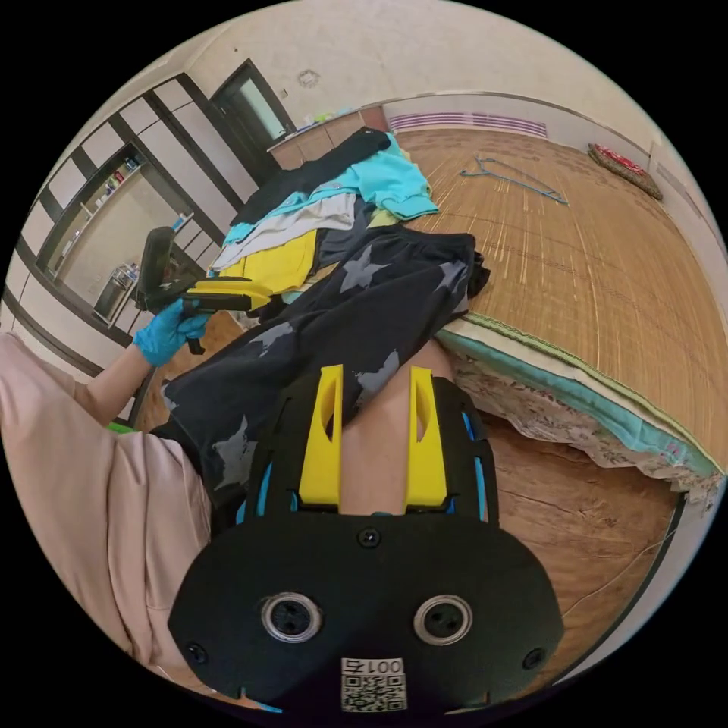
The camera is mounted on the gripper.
Who is nearer to the camera, point <465, 375> or point <437, 389>? Answer: Looks like point <437, 389>.
In this picture, how far from the camera is point <309, 237>? Answer: It's roughly 41.5 centimetres from the lens.
For point <508, 514> and point <470, 379>, whose distance to the camera is larger? Answer: Looks like point <508, 514>.
depth from camera for point <465, 197> Answer: Roughly 39.2 centimetres.
Check: point <414, 209> nearer than 20 centimetres to camera? Answer: no
Length of the straight line joining point <437, 389> and point <309, 237>? Answer: That's roughly 46.7 centimetres.
